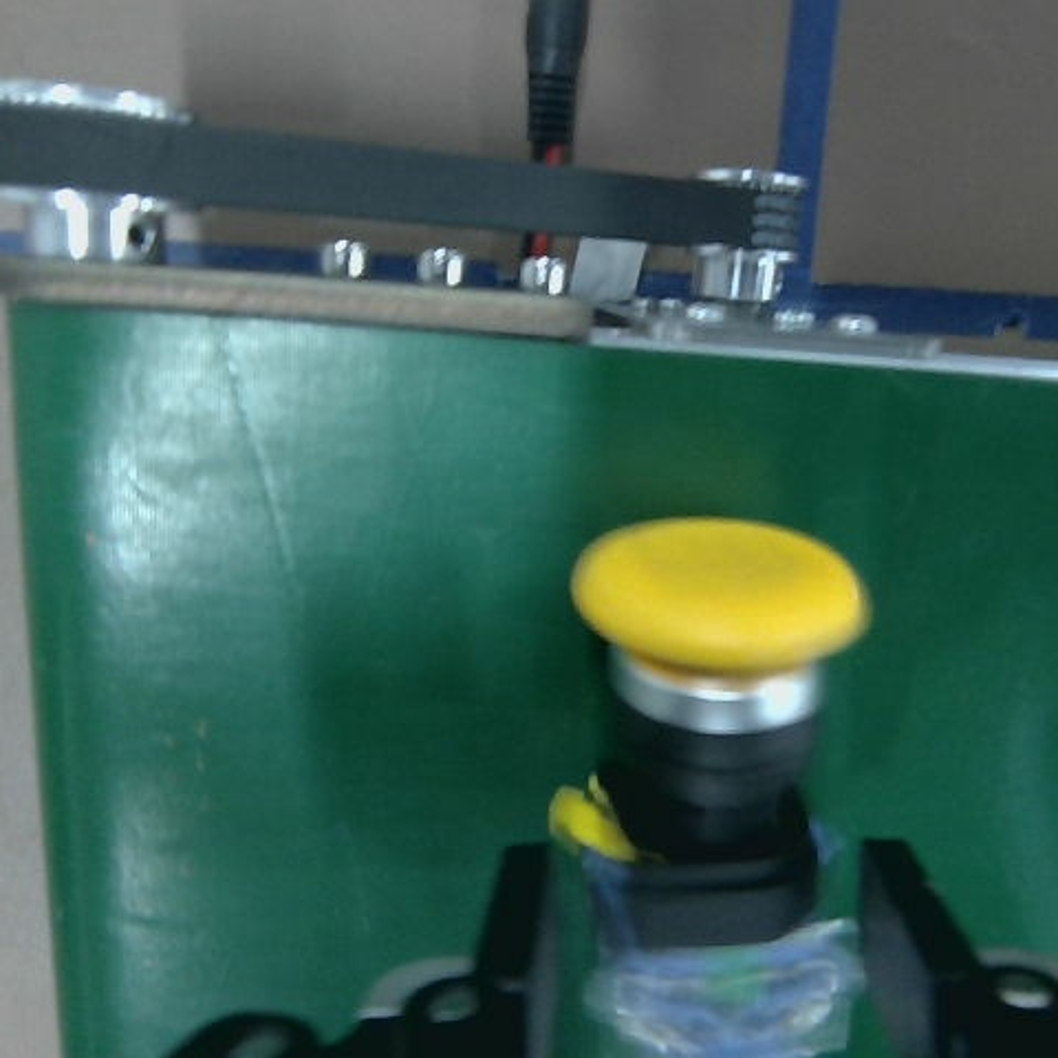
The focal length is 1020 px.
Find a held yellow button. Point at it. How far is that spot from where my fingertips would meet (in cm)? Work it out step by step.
Where the fingertips would meet: at (702, 899), depth ≈ 16.0 cm
Held yellow button: at (719, 598), depth ≈ 13.0 cm
Forward = object depth − fingertip depth = 13.0 − 16.0 = -3.0 cm
Right of the fingertips ≈ 0.0 cm
Down from the fingertips ≈ -4.9 cm
Total distance = √(forward² + right² + down²) = √((-3.0)² + 0.0² + (-4.9)²) = 5.7 cm
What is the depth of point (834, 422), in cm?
15.4
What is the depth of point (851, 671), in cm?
16.6
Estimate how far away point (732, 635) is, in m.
0.127
